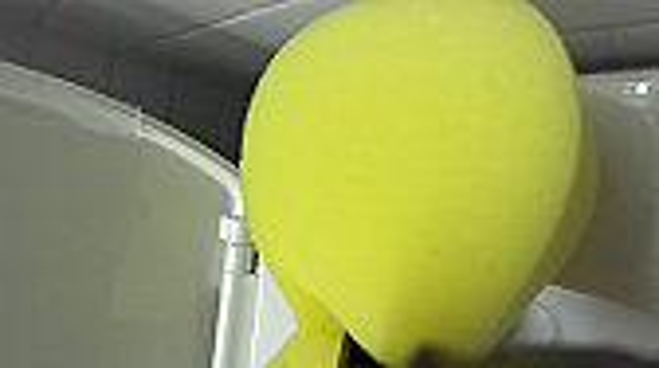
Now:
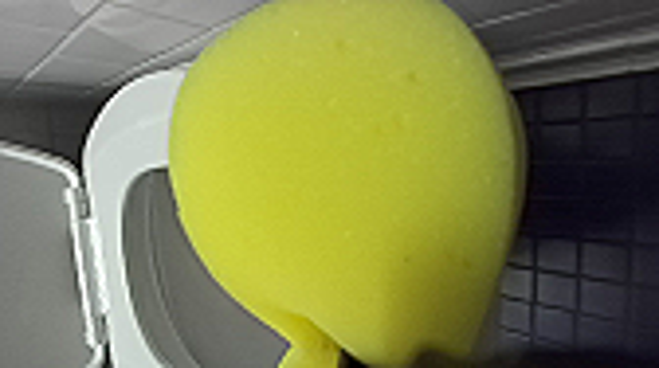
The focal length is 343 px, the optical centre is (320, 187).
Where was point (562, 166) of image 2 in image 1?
out of view
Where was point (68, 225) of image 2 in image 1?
[217, 273]
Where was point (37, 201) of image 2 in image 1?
[184, 228]
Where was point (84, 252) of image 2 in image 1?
[234, 326]
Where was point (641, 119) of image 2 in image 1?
out of view
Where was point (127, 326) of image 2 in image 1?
out of view
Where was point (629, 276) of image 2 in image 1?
out of view
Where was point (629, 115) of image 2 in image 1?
out of view
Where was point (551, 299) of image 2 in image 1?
out of view
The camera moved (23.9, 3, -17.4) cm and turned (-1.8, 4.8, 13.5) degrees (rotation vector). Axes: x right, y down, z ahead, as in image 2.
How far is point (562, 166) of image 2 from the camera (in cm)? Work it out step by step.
In image 1: out of view, so can't triangulate
Depth ~ 46.6 cm
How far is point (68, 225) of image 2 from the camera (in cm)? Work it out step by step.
In image 1: (217, 273)
Lens distortion: small
Without the rotation = (217, 273) rotated by (1.8, -4.8, -13.5) degrees = (208, 289)
Disparity in x = 208 - 68 = 140 px
Pixels from centre = 208 - 320 = -112 px
Depth = (focal length * move right - pixels from centre * move ahead) / disparity = (343 * 23.9 - (-112) * (-17.4)) / 140 = (8197.7 - 1948.8) / 140 = 6248.9 / 140 = 44.6 cm
